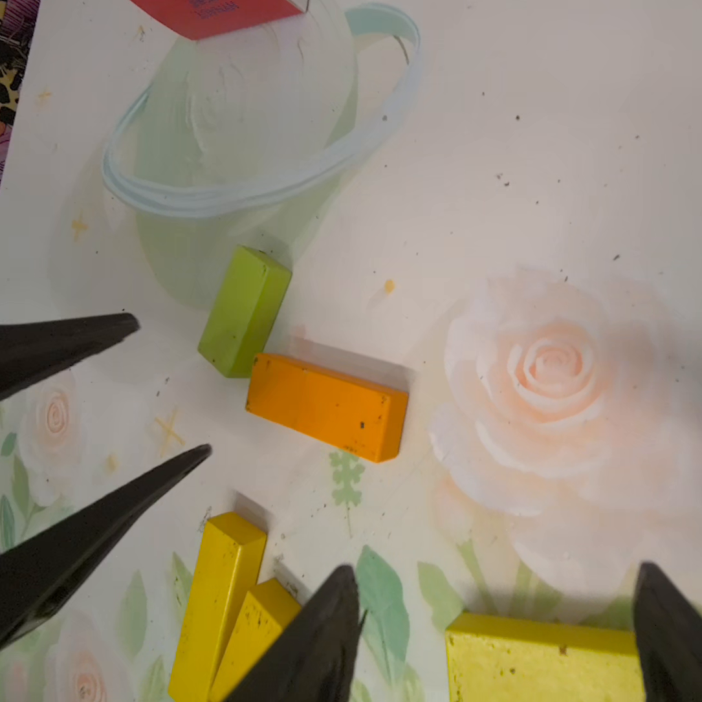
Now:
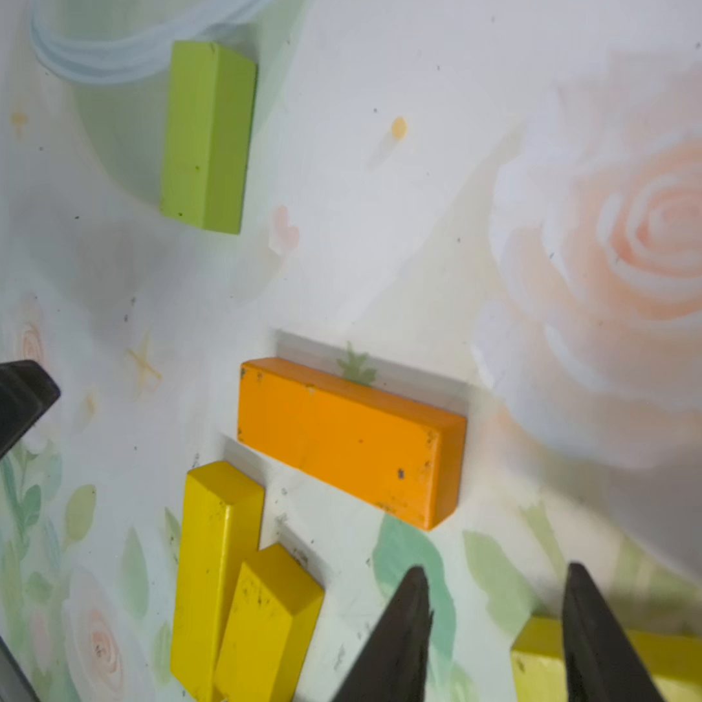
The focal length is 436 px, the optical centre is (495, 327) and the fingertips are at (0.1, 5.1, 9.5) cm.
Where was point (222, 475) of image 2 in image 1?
[233, 522]
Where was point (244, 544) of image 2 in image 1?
[248, 578]
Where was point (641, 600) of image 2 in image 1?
[530, 602]
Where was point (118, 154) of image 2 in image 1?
[170, 268]
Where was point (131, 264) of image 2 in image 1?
[168, 352]
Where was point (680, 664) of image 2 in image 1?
[547, 637]
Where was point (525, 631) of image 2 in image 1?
[455, 627]
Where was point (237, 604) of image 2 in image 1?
[239, 626]
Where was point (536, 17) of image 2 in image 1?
[476, 237]
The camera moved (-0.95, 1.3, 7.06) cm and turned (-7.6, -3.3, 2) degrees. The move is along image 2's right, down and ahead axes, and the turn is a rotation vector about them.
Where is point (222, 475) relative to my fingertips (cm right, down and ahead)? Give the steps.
In image 1: (233, 522)
Lens distortion: small
With the camera's turn undone = (233, 522) rotated by (7.6, 3.3, -2) degrees = (283, 459)
Shift in x = 283 − 222 = 61 px
Pixels from centre = 283 − 495 = -212 px
Depth = (focal length × move right − pixels from centre × move ahead) / shift = (436 × (-0.95) − (-212) × 7.06) / 61 = (-414.2 − (-1496.72)) / 61 = 1082.52 / 61 = 17.7 cm
Right of the camera ≈ -11.1 cm
Down from the camera ≈ 5.5 cm
From the fingertips = (right, down, depth) − fingertips = (-11.1, 5.5, 17.7) − (0.1, 5.1, 9.5) = (-11.2, 0.4, 8.2) cm
If I closed now, would that point be between the fingertips? no
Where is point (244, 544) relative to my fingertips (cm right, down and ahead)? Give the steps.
In image 1: (248, 578)
Lens distortion: small
With the camera's turn undone = (248, 578) rotated by (7.6, 3.3, -2) degrees = (301, 507)
Shift in x = 301 − 244 = 57 px
Pixels from centre = 301 − 495 = -194 px
Depth = (focal length × move right − pixels from centre × move ahead) / shift = (436 × (-0.95) − (-194) × 7.06) / 57 = (-414.2 − (-1369.64)) / 57 = 955.44 / 57 = 16.8 cm
Right of the camera ≈ -9.7 cm
Down from the camera ≈ 7.8 cm
From the fingertips = (right, down, depth) − fingertips = (-9.7, 7.8, 16.8) − (0.1, 5.1, 9.5) = (-9.8, 2.7, 7.3) cm
If I closed now, would that point be between the fingertips? no
